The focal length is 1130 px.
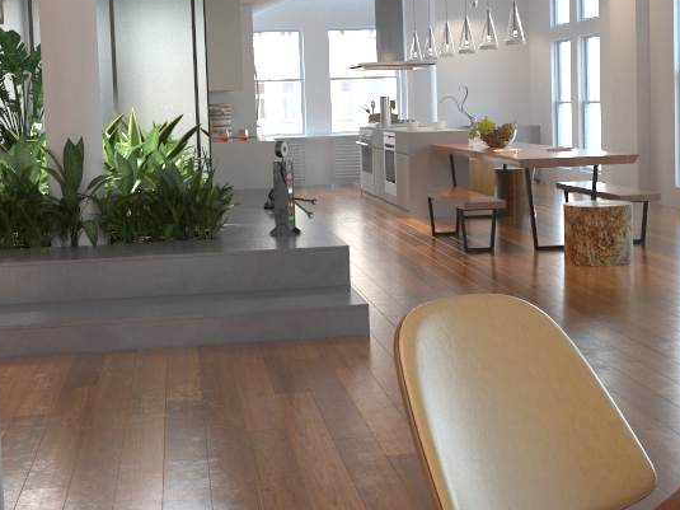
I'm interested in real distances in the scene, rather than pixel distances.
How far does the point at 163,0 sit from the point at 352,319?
603cm

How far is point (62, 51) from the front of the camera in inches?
253

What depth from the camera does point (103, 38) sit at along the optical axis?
10.6 m

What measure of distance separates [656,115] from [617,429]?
31.1ft

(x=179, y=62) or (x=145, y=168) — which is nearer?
(x=145, y=168)

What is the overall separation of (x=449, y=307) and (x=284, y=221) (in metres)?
4.41

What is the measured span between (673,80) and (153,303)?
6.86m

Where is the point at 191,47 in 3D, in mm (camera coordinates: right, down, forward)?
(-1435, -1998, 10778)

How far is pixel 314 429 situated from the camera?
4057 mm

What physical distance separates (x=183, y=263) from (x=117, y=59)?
17.0 ft

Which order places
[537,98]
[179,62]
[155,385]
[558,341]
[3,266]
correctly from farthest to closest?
[537,98] → [179,62] → [3,266] → [155,385] → [558,341]

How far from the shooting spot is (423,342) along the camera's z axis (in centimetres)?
229

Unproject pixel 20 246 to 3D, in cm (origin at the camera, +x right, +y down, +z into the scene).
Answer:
(-193, -6, 685)

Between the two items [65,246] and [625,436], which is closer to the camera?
[625,436]

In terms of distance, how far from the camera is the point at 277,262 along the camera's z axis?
241 inches

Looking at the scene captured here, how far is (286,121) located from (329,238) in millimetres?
9215

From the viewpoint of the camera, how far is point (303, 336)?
220 inches

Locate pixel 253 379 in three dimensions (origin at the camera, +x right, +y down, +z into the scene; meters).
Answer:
(-0.36, 0.52, 4.80)

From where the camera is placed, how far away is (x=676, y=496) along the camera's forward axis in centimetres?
233

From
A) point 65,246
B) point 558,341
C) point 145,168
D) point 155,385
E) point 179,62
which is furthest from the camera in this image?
point 179,62

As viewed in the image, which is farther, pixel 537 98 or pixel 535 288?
pixel 537 98

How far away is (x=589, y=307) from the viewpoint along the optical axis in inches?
241

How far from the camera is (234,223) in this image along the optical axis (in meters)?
7.49
